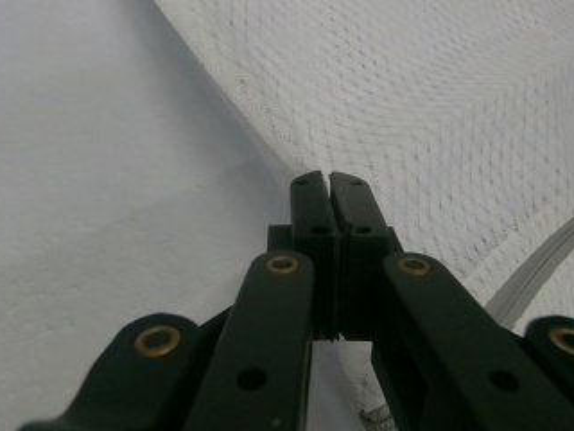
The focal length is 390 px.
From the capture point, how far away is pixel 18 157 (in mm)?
116

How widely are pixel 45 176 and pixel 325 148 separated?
3.54 inches

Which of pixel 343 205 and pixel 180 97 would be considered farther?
pixel 180 97

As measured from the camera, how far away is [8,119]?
0.118 m

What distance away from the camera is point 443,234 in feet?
0.463

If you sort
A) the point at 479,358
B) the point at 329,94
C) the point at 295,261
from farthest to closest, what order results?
the point at 329,94, the point at 295,261, the point at 479,358

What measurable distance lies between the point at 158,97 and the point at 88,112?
0.022m

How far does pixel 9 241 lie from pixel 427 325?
0.111 metres

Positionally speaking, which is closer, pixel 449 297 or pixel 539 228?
pixel 449 297

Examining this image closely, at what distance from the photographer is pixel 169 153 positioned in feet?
0.419

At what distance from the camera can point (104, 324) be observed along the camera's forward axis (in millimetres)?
108

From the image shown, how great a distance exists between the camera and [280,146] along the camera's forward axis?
130 millimetres

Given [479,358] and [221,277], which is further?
[221,277]

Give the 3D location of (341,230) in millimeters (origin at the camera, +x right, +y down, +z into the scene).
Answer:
(12, 3, 87)

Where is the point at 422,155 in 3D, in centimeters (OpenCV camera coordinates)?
(5.4, -2.4, 15.3)

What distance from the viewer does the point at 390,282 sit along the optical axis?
72 mm

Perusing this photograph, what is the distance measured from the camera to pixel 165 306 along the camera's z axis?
0.371 ft

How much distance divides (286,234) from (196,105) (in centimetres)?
6.9

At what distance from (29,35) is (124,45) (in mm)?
29

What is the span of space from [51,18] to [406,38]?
0.145 meters

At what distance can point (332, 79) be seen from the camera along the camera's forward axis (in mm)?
160

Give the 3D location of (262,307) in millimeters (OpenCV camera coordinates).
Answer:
(-4, 16, 65)

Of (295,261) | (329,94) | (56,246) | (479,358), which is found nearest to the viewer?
(479,358)
